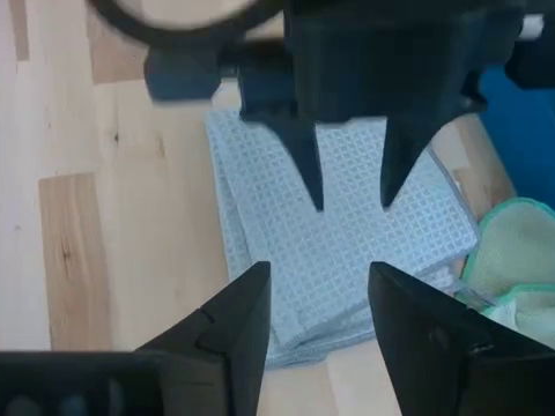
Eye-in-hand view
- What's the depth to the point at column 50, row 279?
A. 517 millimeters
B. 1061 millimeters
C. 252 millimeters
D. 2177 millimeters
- C. 252 millimeters
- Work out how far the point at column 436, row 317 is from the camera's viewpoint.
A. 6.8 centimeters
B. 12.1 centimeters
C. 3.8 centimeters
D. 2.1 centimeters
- A. 6.8 centimeters
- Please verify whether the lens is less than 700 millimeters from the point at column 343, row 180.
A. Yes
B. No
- A. Yes
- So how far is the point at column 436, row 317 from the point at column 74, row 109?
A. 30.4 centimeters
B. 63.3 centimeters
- A. 30.4 centimeters
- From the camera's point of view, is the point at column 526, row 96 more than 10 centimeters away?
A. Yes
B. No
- A. Yes
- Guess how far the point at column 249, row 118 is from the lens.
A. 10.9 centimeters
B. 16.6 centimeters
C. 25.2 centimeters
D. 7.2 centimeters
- B. 16.6 centimeters
